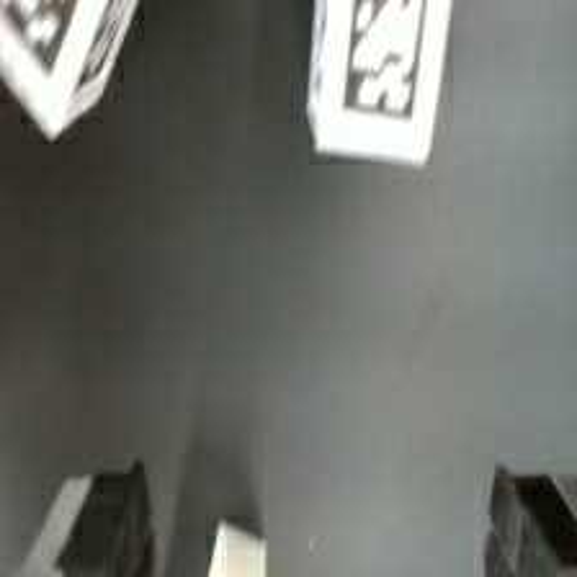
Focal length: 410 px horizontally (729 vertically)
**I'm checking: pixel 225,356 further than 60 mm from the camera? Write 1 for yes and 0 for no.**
1

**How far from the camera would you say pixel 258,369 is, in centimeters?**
About 15.9 cm from the camera.

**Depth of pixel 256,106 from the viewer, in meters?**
Close to 0.137 m.

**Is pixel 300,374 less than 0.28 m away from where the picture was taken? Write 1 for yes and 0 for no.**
1

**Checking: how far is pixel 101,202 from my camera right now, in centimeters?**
The depth is 14.1 cm.

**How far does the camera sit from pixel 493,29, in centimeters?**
That's 13.6 cm.

